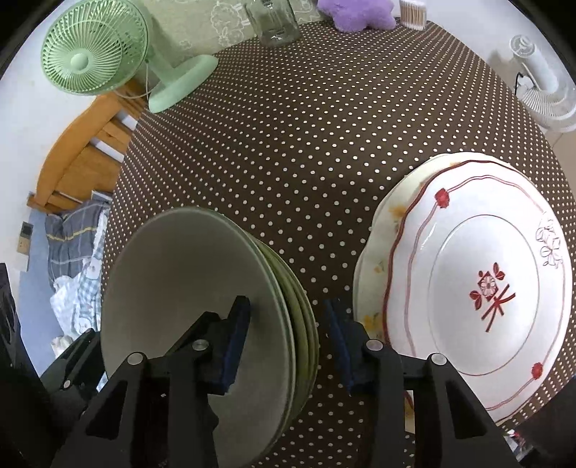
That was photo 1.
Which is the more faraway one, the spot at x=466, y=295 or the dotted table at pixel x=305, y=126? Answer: The dotted table at pixel x=305, y=126.
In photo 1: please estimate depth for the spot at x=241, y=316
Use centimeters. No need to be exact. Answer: Roughly 10 centimetres.
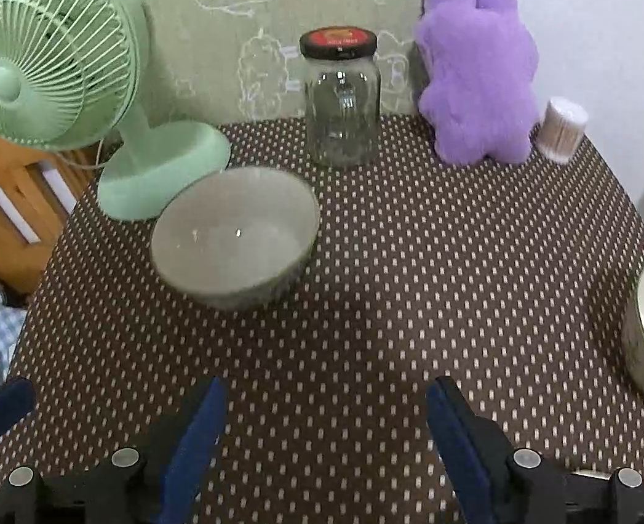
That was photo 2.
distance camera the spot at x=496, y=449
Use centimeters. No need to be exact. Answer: Roughly 8 centimetres.
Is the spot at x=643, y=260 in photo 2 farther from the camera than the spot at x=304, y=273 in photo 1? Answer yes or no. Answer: Yes.
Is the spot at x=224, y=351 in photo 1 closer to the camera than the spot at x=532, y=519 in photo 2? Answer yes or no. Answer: No.
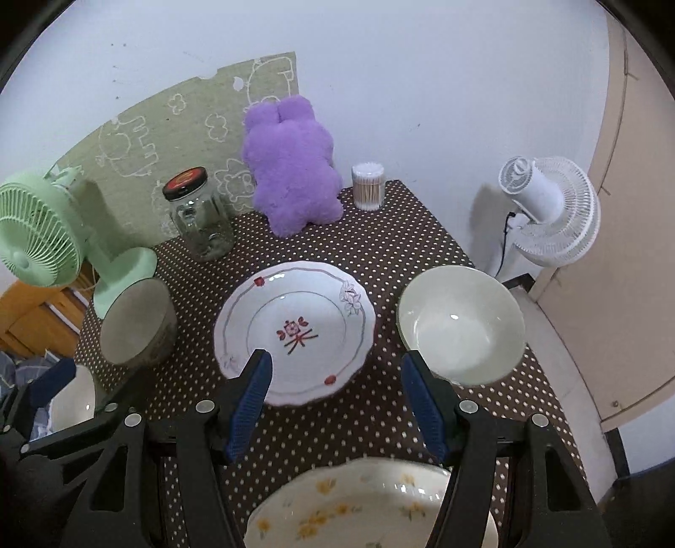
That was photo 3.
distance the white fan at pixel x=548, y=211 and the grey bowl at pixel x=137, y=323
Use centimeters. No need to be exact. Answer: Roughly 77 centimetres.
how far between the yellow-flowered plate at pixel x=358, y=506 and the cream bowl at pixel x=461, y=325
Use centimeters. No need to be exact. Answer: Roughly 20 centimetres.
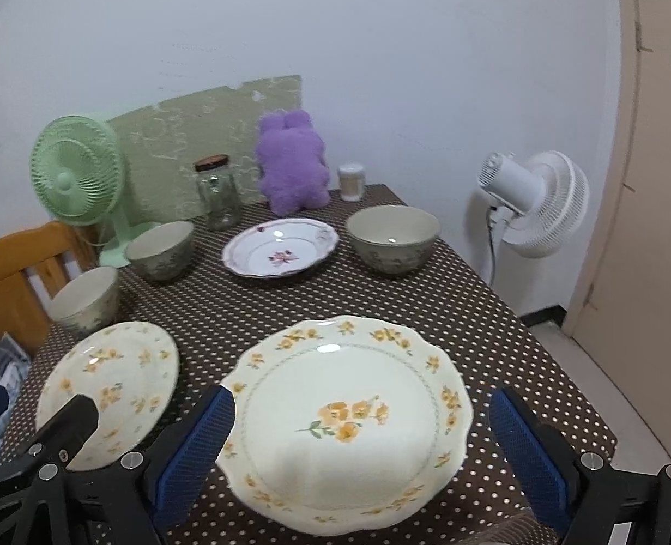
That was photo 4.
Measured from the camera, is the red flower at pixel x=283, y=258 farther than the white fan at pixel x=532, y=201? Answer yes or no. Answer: No.
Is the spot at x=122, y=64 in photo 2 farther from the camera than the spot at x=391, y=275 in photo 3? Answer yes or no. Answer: No.
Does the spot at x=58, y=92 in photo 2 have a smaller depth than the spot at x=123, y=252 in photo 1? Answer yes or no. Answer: No.
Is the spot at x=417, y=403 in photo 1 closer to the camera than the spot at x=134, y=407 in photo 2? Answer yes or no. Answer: Yes.
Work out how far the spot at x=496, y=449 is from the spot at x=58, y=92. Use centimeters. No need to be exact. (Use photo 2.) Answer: Roughly 32 centimetres.
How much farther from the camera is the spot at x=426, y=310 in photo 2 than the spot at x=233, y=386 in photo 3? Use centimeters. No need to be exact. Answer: 20 centimetres.
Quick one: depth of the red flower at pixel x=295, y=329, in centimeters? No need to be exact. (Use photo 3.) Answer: Roughly 29 centimetres.
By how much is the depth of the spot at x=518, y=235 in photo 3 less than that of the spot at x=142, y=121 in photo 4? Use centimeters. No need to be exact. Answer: 10 centimetres.
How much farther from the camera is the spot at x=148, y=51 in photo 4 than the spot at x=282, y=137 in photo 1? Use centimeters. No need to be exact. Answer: 30 centimetres.
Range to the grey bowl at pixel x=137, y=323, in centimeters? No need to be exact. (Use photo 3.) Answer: Roughly 27 centimetres.
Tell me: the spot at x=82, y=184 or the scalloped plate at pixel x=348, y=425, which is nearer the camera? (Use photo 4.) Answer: The scalloped plate at pixel x=348, y=425.
